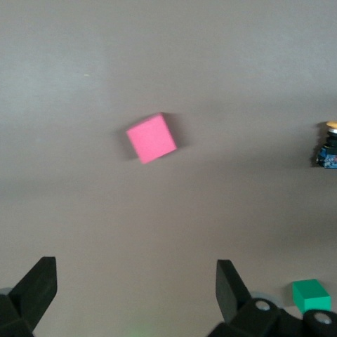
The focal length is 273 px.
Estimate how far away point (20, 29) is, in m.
0.441
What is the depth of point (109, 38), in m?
0.442
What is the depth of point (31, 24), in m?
0.439
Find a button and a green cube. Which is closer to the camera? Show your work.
Button: pixel (335, 145), depth ≈ 45.6 cm
Green cube: pixel (311, 294), depth ≈ 52.6 cm
Depths: 45.6 < 52.6
Answer: button
